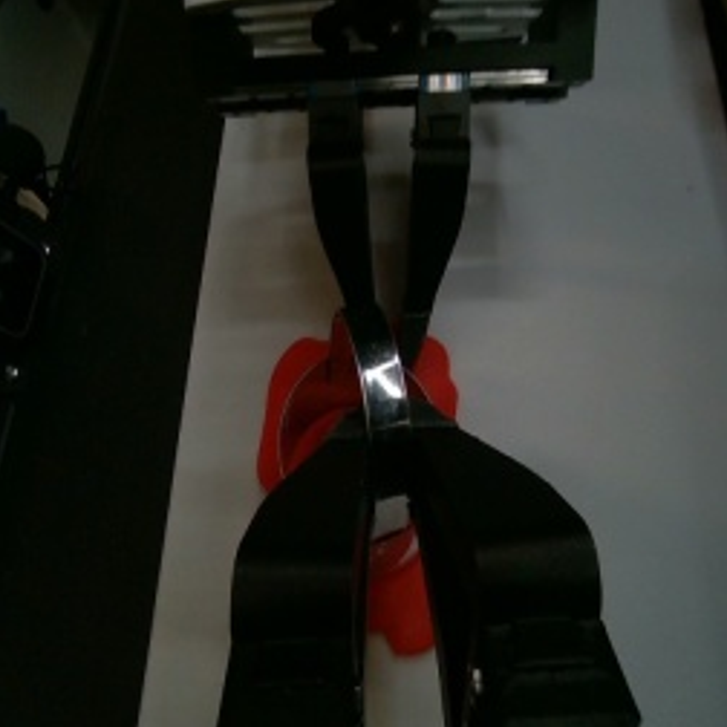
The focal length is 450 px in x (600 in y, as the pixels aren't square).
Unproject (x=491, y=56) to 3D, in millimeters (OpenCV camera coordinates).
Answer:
(48, -86, 168)

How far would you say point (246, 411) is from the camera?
0.225 m

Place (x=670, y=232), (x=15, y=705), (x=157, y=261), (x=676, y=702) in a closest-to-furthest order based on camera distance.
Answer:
(x=676, y=702)
(x=15, y=705)
(x=670, y=232)
(x=157, y=261)

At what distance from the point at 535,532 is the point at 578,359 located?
0.160 meters

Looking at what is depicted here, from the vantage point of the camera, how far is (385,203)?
0.826ft

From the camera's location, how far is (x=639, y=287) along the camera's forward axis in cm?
22.0

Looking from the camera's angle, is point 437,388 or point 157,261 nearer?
point 437,388

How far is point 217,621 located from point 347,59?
18.3 cm

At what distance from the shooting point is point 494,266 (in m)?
0.232

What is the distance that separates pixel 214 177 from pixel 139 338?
8.6cm

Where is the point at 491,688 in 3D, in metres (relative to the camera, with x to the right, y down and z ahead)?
(0.020, 0.037, 0.068)

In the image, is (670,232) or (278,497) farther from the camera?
(670,232)

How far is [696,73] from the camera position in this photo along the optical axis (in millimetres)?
252

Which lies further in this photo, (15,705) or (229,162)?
(229,162)

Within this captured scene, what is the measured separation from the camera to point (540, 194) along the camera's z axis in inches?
9.51

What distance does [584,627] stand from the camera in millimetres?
70

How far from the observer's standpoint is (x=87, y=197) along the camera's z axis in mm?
282

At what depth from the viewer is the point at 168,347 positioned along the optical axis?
9.51 inches

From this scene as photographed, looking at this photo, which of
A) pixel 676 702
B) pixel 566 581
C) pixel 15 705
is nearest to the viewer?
pixel 566 581

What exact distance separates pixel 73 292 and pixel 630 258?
30.6cm

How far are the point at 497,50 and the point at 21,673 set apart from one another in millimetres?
282

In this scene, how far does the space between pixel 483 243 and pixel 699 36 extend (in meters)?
0.162

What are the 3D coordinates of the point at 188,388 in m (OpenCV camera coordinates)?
(-0.090, 0.010, 0.233)
